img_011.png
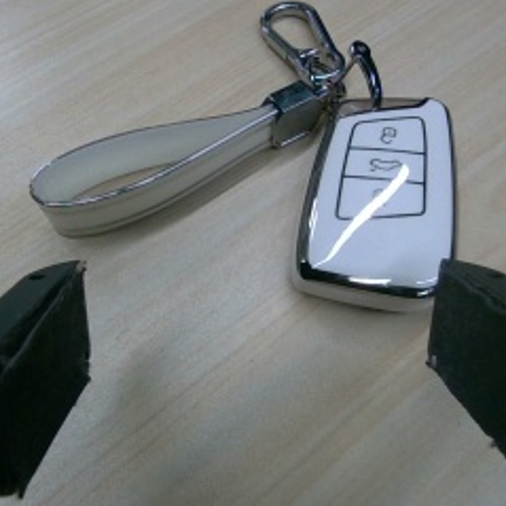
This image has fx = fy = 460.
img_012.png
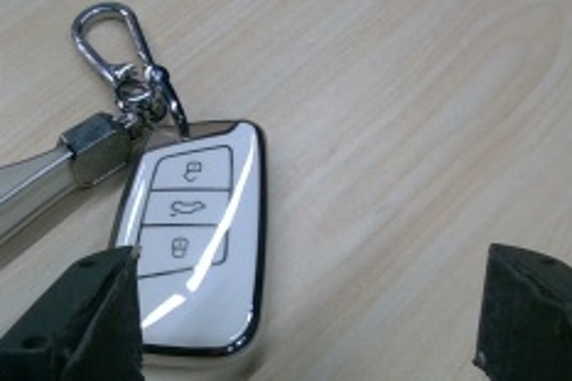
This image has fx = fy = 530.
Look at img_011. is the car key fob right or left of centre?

right

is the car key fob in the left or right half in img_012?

left

